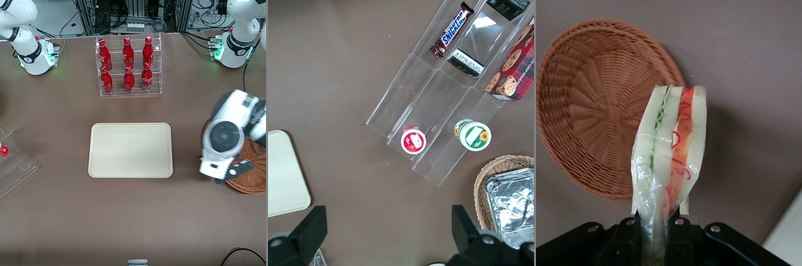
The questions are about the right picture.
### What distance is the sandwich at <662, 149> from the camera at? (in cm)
approximately 14.0 cm

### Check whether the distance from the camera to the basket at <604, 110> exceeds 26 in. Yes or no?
no

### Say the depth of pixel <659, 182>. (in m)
approximately 0.131 m

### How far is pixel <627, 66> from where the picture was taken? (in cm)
approximately 36.3 cm

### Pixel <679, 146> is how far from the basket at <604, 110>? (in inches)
approximately 11.5 in

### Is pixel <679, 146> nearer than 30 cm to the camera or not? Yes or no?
yes

